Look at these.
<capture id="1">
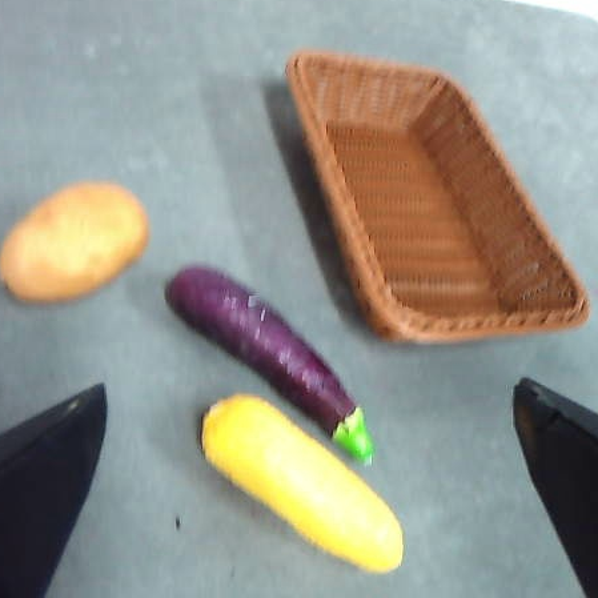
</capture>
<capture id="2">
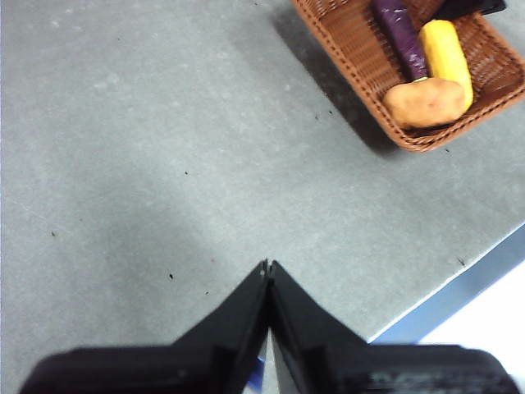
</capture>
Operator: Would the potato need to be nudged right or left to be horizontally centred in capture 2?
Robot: left
